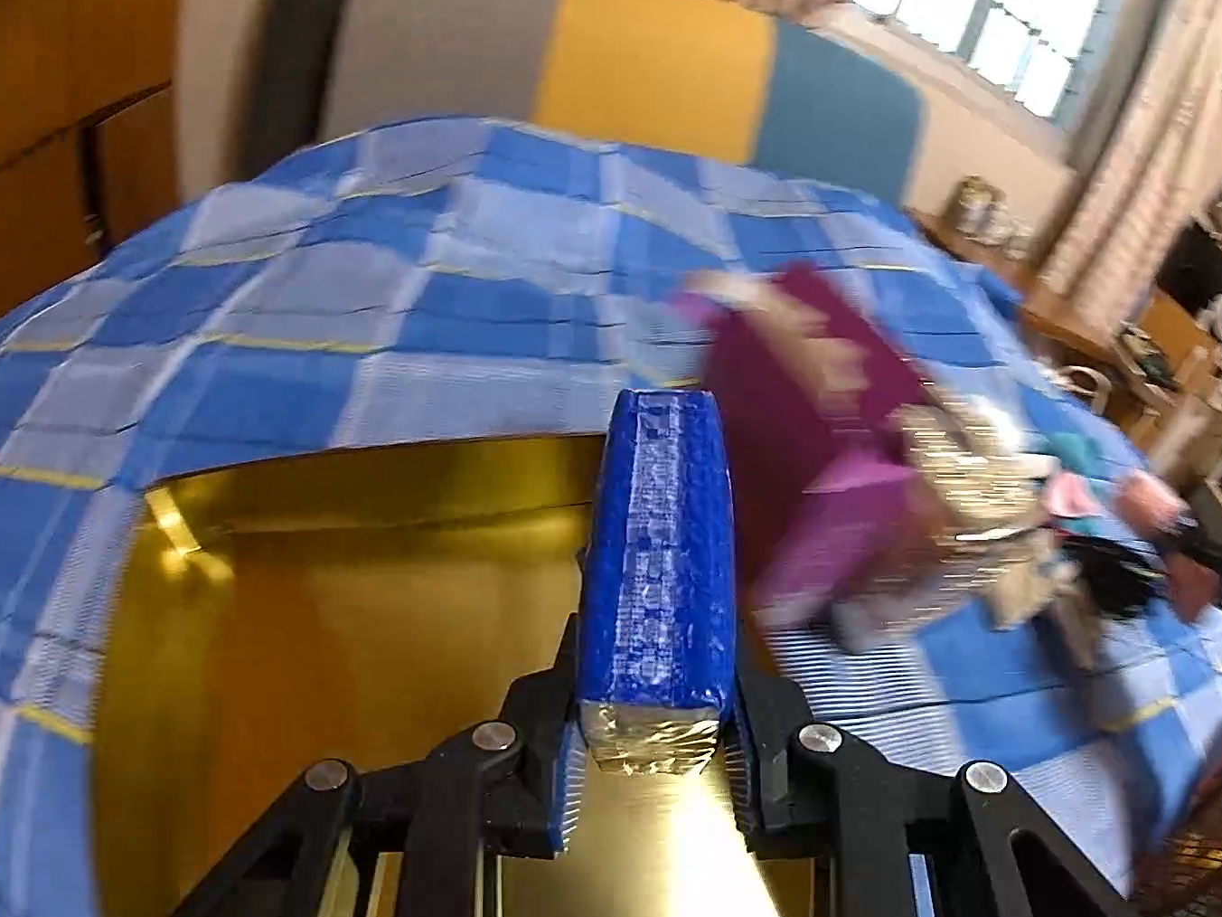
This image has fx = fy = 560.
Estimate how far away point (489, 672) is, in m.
0.234
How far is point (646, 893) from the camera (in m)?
0.179
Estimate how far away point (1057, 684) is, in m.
0.300
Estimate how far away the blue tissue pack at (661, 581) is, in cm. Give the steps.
Real size ≈ 2.4 cm
Edges: (583, 580), (733, 583)
Apparent size = sqrt((733 - 583)^2 + (583 - 580)^2) = 150 px
Depth = focal length * real size / apparent size = 560 * 2.4 / 150 = 9.0 cm
